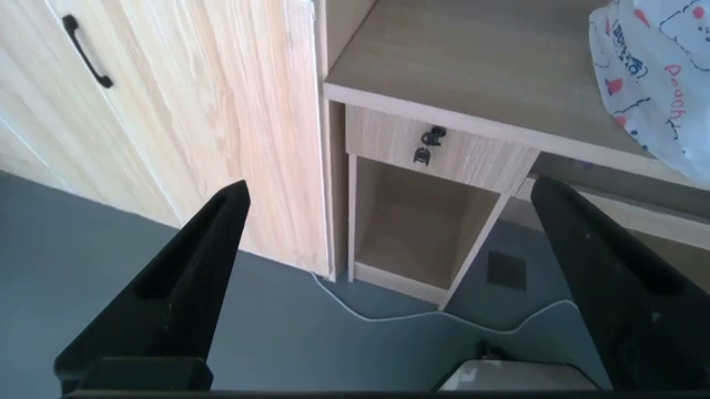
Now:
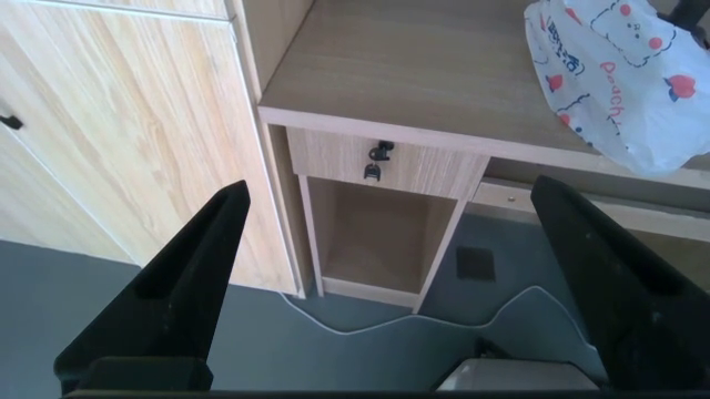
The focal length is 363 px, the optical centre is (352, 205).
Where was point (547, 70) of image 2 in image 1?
[607, 73]
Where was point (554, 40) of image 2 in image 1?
[618, 43]
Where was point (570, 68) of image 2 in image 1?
[632, 71]
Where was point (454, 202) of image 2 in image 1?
[497, 196]
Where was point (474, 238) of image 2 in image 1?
[509, 245]
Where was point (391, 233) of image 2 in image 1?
[426, 228]
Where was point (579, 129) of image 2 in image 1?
[635, 131]
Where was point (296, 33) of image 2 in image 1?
[364, 21]
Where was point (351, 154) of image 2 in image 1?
[403, 137]
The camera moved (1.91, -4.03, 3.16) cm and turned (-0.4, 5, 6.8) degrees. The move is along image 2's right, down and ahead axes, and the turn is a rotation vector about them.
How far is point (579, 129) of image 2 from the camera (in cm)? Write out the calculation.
In image 1: (635, 131)
Lens distortion: small
Corrected for the turn = (635, 131) rotated by (0.4, -5, -6.8) degrees = (578, 104)
Disparity in y = 104 − 129 = -25 px
Pixels from centre = 104 − 205 = -101 px
Depth = (focal length × move down − pixels from centre × move ahead) ÷ disparity = (363 × (-4.03) − (-101) × 3.16) ÷ (-25) = (-1462.89 − (-319.16)) ÷ (-25) = -1143.73 ÷ (-25) = 45.7 cm
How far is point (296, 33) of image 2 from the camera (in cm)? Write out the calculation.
In image 1: (364, 21)
Lens distortion: small
Corrected for the turn = (364, 21) rotated by (0.4, -5, -6.8) degrees = (310, 19)
Disparity in x = 310 − 296 = 14 px
Pixels from centre = 310 − 352 = -42 px
Depth = (focal length × move right − pixels from centre × move ahead) ÷ disparity = (363 × 1.91 − (-42) × 3.16) ÷ 14 = (693.33 − (-132.72)) ÷ 14 = 826.05 ÷ 14 = 59.0 cm
